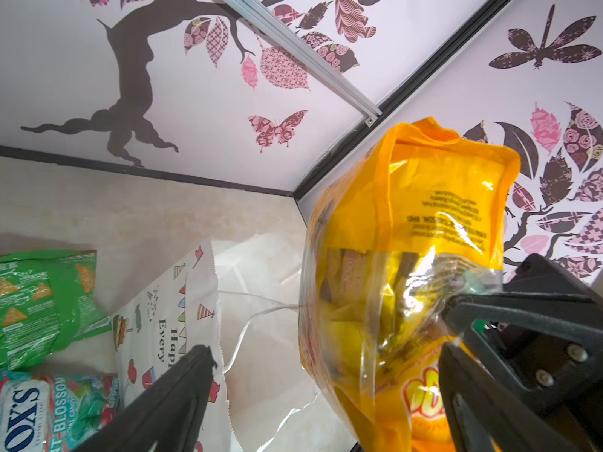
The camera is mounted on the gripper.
### How far does the green packet sit from the gripper fingertips?
43.5 centimetres

